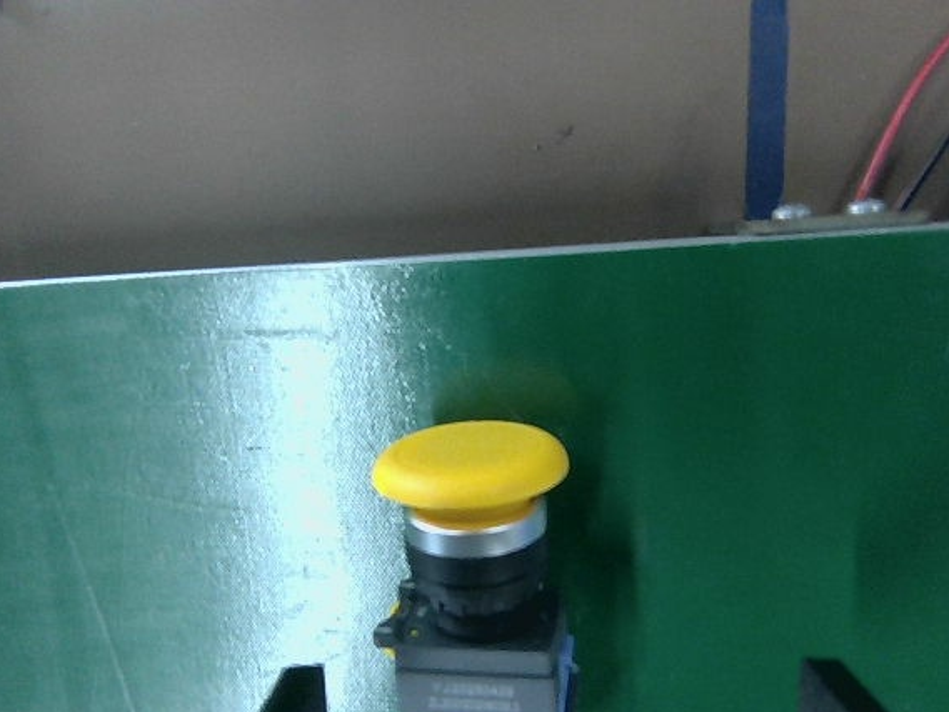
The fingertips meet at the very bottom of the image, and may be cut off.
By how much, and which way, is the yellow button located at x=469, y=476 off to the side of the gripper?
Left by 1.8 centimeters.
